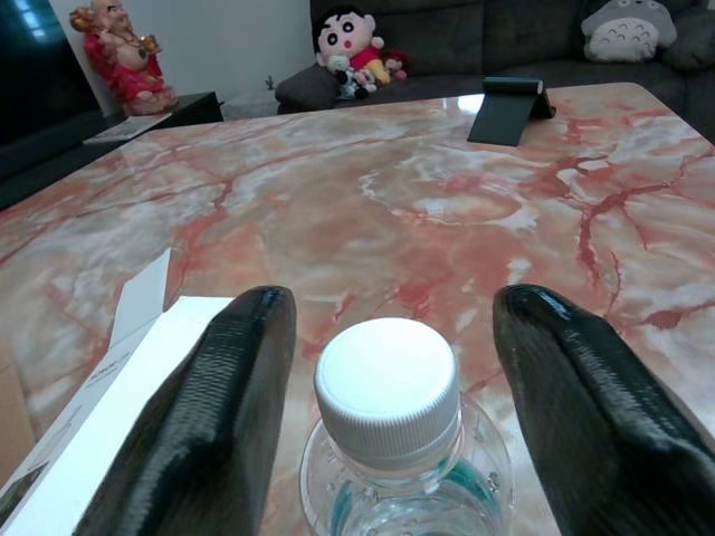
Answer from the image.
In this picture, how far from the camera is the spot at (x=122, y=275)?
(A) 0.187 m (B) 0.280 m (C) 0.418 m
(C) 0.418 m
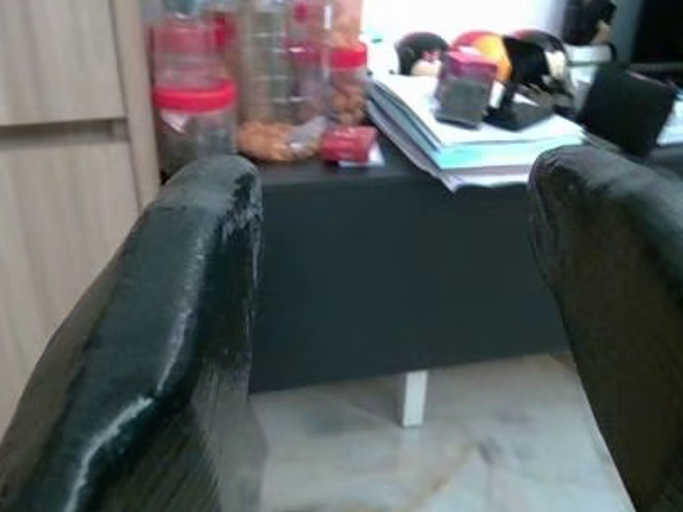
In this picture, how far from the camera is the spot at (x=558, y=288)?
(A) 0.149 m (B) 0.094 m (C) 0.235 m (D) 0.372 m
(B) 0.094 m
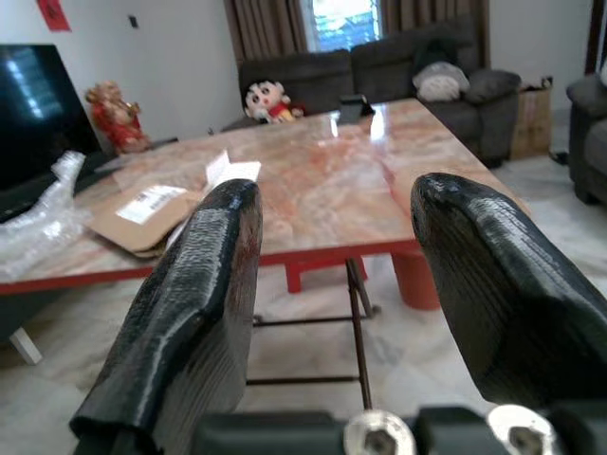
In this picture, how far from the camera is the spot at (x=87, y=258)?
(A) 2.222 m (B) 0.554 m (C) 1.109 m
(B) 0.554 m
